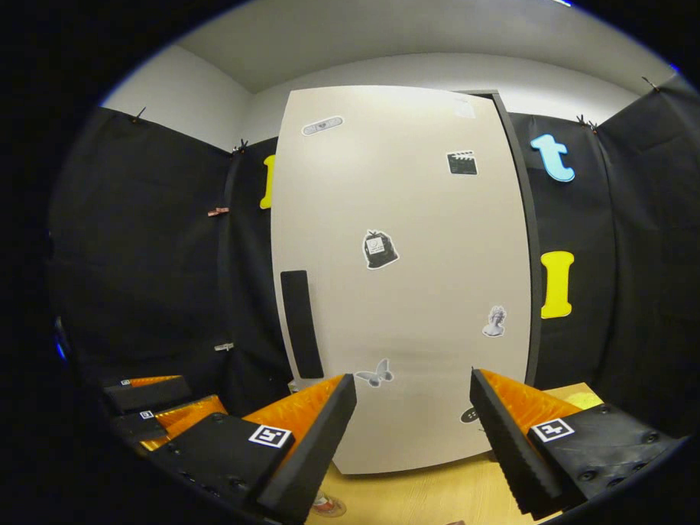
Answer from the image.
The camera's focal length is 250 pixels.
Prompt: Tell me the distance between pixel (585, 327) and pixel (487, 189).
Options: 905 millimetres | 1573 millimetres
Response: 905 millimetres

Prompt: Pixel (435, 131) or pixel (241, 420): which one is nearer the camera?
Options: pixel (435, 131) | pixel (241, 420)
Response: pixel (241, 420)

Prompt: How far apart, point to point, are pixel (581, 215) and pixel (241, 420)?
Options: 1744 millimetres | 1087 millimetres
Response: 1087 millimetres

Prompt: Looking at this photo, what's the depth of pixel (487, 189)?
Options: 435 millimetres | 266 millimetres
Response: 266 millimetres

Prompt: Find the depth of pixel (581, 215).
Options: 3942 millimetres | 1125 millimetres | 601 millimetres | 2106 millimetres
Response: 601 millimetres

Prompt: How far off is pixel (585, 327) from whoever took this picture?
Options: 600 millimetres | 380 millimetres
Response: 600 millimetres

